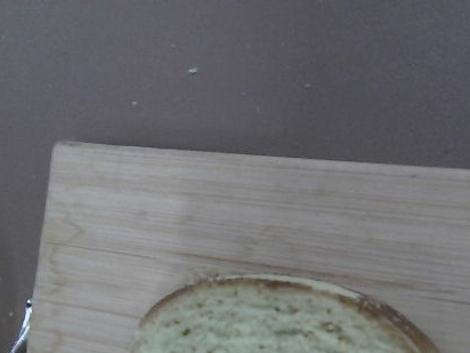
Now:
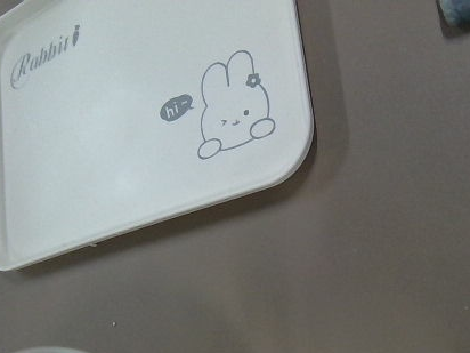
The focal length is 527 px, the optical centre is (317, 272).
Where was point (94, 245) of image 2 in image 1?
out of view
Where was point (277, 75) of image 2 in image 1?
out of view
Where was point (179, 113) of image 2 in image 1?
out of view
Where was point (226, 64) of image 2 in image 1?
out of view
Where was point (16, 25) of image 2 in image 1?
out of view
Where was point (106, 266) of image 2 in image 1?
out of view
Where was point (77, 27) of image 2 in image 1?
out of view
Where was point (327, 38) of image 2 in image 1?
out of view
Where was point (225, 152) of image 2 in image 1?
out of view
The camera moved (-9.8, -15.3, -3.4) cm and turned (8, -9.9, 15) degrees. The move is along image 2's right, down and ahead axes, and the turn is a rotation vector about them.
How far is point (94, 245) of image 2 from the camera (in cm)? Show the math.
Same point in image 1: out of view, so can't triangulate
Estimated depth ≈ 39.4 cm
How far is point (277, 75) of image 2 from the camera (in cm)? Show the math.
Same point in image 1: out of view, so can't triangulate
Estimated depth ≈ 33.2 cm
